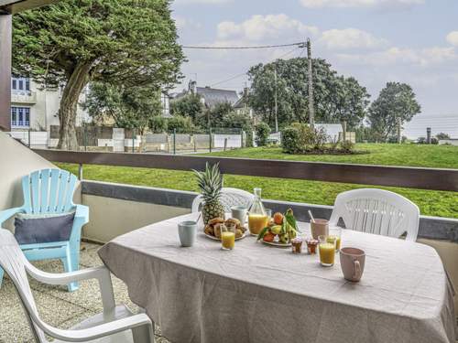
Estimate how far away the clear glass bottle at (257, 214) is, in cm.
173.2
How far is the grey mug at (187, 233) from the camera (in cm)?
154.1
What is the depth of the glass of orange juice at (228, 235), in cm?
151.5
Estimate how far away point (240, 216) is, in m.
1.887
